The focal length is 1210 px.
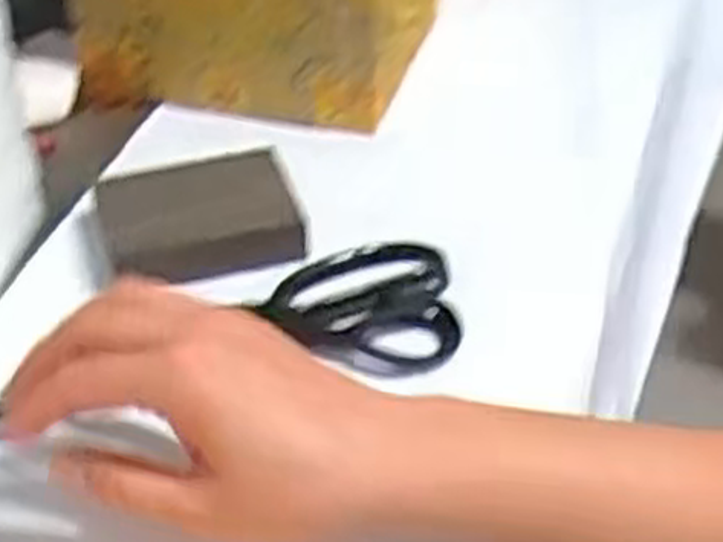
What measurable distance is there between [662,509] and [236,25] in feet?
1.220

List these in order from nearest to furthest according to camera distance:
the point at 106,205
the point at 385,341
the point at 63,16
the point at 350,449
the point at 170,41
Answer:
the point at 350,449 < the point at 385,341 < the point at 106,205 < the point at 170,41 < the point at 63,16

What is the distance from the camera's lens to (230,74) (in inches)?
27.21

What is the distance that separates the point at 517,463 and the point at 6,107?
0.316 metres

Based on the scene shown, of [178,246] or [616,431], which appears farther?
[178,246]

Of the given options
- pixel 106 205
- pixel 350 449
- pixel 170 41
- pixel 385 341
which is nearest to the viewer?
pixel 350 449

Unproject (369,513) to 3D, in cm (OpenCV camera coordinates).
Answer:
(0.2, 8.1, 40.5)

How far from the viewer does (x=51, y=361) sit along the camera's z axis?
16.91 inches

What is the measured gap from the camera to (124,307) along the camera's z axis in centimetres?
43.0

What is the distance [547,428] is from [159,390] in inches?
5.29

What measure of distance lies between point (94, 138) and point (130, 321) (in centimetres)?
30.5

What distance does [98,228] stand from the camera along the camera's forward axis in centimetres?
60.3

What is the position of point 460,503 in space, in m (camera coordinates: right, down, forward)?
(0.033, 0.078, 0.408)

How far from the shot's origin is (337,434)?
39.9 cm

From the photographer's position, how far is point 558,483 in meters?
0.410

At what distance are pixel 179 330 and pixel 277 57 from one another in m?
0.300

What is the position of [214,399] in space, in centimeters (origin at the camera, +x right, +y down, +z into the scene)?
(-4.8, 4.2, 39.6)

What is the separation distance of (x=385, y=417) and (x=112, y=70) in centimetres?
37.5

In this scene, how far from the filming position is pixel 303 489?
1.312ft

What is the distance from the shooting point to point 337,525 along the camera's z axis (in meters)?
0.405

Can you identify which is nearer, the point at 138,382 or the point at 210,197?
the point at 138,382

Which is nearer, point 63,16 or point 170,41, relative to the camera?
point 170,41

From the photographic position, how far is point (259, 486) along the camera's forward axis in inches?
15.68
